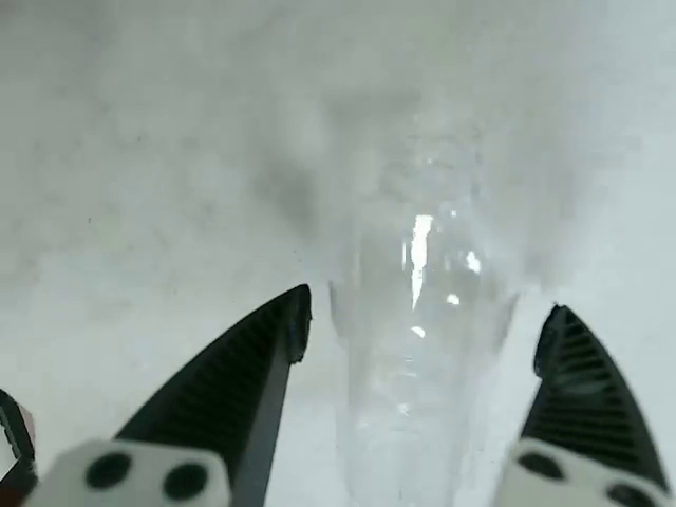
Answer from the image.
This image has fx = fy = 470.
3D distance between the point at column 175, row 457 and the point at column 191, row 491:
7 mm.
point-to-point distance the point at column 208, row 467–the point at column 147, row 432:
17 mm.
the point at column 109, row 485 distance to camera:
72 mm.
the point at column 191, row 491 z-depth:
72 mm.
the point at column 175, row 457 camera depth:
76 mm.
